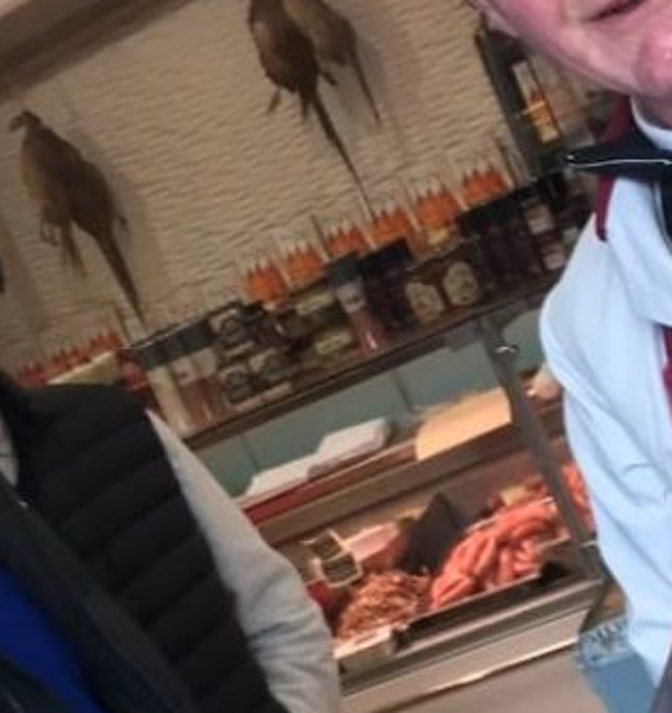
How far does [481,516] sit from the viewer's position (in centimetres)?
466

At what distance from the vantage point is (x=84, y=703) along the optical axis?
183 cm

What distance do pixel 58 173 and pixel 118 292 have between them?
59cm

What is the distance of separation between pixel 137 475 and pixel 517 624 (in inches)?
92.5

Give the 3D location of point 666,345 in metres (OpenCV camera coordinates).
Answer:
(0.26, -0.01, 1.37)

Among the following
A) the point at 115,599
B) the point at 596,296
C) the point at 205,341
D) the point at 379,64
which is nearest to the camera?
the point at 596,296

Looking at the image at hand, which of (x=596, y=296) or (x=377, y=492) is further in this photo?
(x=377, y=492)

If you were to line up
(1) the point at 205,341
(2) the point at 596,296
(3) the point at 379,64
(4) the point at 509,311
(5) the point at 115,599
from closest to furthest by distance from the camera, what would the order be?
1. (2) the point at 596,296
2. (5) the point at 115,599
3. (4) the point at 509,311
4. (1) the point at 205,341
5. (3) the point at 379,64

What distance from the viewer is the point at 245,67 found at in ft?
22.5

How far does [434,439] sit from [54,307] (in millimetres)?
3147

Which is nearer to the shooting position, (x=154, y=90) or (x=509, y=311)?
(x=509, y=311)

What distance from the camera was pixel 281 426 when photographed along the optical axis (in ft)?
16.6

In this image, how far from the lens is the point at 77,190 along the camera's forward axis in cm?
697

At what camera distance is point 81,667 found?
6.05 ft

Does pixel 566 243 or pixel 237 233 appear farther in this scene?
pixel 237 233

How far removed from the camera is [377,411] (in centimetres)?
495

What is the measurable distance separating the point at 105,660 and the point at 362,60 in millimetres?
5168

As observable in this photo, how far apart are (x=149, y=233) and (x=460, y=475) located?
2.86 meters

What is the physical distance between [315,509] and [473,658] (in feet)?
2.08

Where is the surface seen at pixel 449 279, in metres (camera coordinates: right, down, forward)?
(0.31, -0.21, 4.65)

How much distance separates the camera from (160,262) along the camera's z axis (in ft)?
23.4

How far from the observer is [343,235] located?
6682 mm

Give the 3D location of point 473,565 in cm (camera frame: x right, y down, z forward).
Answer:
(36, 54, 446)
